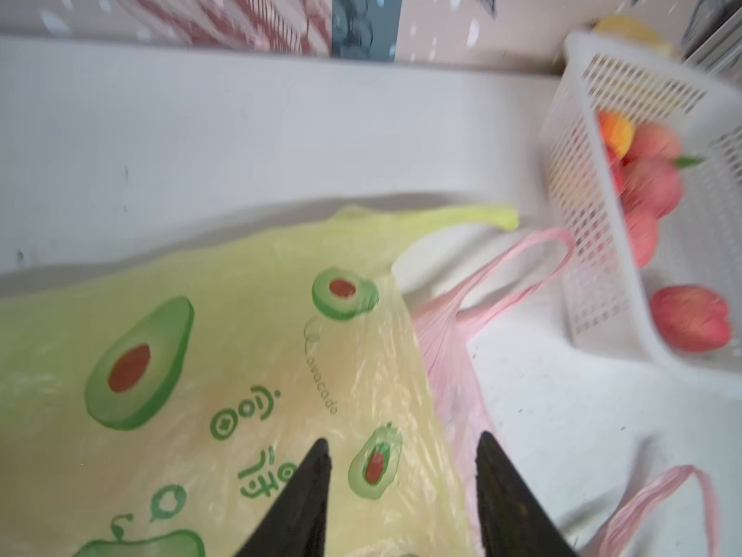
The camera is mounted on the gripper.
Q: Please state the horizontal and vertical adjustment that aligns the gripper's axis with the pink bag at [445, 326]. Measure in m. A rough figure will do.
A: Right by 0.04 meters, down by 0.08 meters
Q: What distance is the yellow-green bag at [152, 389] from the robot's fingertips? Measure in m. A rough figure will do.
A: About 0.15 meters
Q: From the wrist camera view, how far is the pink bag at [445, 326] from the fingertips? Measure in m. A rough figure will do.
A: About 0.20 meters
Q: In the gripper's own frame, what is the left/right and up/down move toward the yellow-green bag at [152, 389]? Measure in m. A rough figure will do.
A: Left by 0.13 meters, down by 0.04 meters
